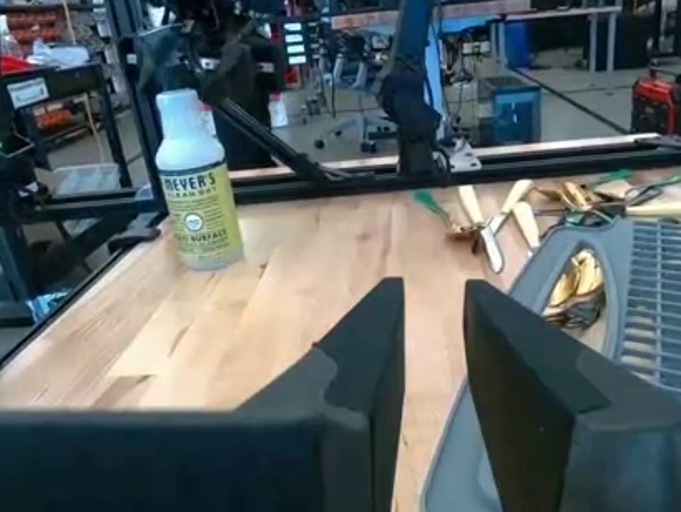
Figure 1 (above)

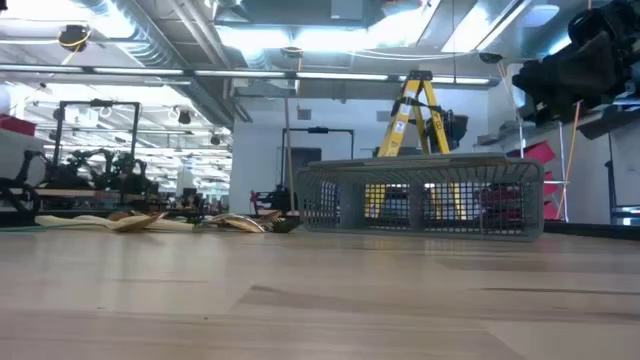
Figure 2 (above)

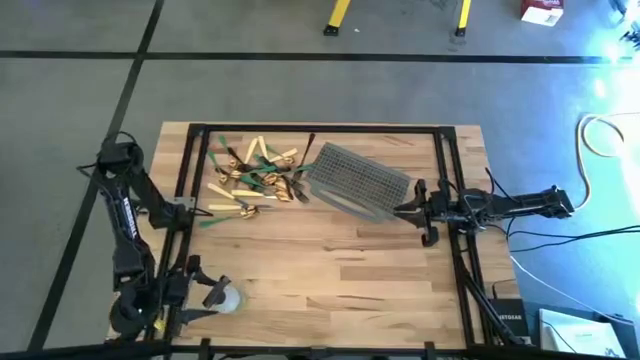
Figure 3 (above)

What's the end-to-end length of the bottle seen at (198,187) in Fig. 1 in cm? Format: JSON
{"estimate_cm": 18.5}
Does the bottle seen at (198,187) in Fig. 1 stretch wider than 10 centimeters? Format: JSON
{"estimate": false}
